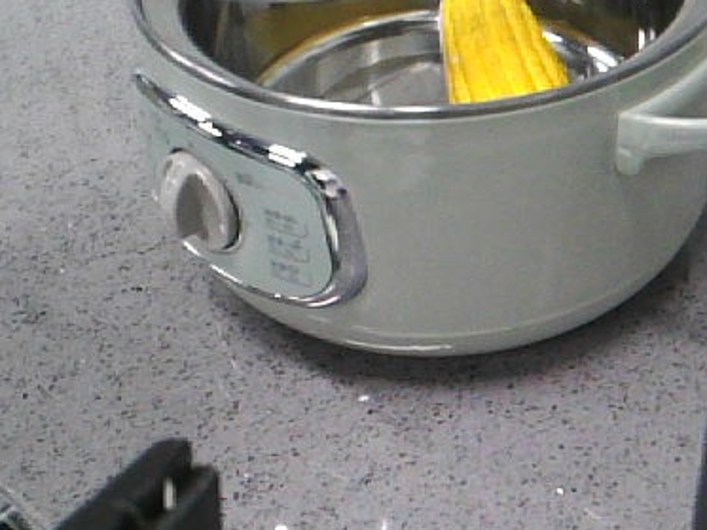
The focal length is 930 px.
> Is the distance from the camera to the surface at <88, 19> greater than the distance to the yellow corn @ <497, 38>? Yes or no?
yes
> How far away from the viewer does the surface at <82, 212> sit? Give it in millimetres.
485 millimetres
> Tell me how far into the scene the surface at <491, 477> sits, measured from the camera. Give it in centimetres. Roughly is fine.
35 centimetres
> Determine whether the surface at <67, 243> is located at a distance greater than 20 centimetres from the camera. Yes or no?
yes
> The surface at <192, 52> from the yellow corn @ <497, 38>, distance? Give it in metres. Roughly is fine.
0.13 metres
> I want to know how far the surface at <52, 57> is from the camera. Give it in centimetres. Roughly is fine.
60 centimetres
